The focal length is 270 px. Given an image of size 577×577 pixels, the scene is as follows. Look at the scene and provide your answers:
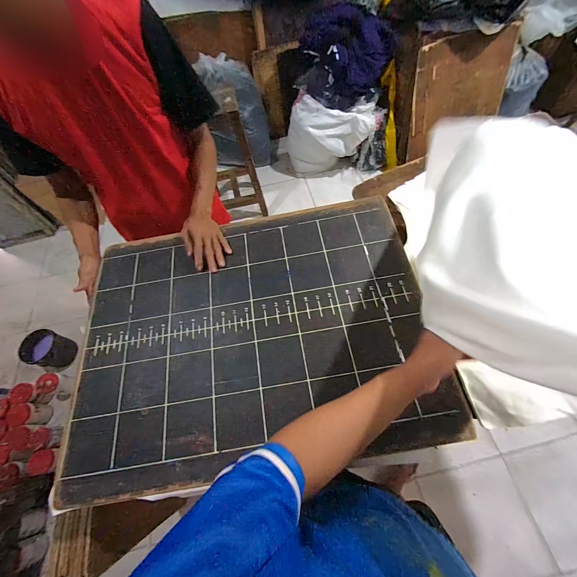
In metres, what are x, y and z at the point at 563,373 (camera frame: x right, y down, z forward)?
(0.219, 0.068, 0.214)

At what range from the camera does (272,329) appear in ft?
2.017

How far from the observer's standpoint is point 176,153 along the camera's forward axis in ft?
2.440

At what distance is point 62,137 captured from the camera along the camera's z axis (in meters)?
0.663

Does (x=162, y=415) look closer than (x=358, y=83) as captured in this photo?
Yes

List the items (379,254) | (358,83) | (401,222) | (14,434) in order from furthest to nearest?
(358,83) > (14,434) > (401,222) > (379,254)

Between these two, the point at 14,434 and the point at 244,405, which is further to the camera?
the point at 14,434

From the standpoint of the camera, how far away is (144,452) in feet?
1.697

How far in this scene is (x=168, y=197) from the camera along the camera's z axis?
0.805m

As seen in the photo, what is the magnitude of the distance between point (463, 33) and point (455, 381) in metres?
1.918

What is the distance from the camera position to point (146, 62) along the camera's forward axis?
0.575 m

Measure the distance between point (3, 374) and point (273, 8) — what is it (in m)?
2.874

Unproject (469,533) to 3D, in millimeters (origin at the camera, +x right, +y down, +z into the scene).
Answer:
(756, 1023, 1121)

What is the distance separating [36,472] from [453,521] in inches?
73.84

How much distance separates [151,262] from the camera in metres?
0.732

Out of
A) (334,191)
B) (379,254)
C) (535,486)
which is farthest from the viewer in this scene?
(334,191)

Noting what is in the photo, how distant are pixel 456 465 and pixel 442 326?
1.259 m

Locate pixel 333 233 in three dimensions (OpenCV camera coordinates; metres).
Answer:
(0.118, -0.144, 0.707)

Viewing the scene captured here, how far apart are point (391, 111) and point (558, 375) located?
6.990 ft

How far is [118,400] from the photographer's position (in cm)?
57.1

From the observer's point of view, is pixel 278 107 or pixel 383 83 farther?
pixel 278 107

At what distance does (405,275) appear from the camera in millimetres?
635

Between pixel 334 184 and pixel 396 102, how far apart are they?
0.655 meters
